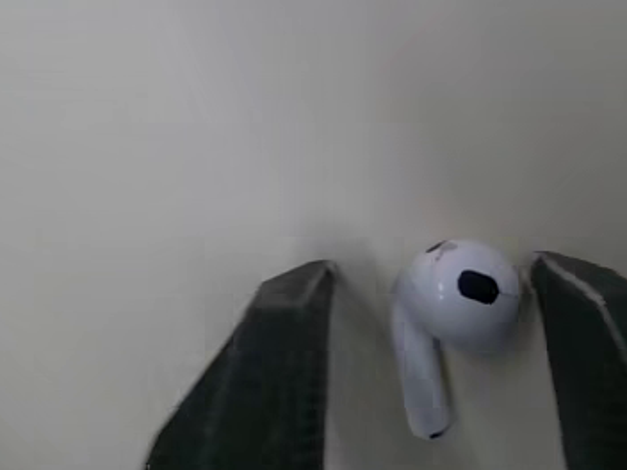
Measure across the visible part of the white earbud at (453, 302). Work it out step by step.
Actual size ≈ 2.3 cm
Endpoints: (402, 383), (489, 248)
Size in the image = √((489 - 402)² + (383 - 248)²) = 161 px
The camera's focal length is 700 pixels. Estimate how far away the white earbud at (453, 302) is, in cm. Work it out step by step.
Depth = focal length × actual size / size in the image = 700 × 2.3 / 161 = 10.0 cm
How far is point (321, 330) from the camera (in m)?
0.081
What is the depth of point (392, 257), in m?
0.103
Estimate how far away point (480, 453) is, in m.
0.105
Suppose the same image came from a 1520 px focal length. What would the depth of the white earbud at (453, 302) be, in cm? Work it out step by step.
Depth = focal length × actual size / size in the image = 1520 × 2.3 / 161 = 21.7 cm
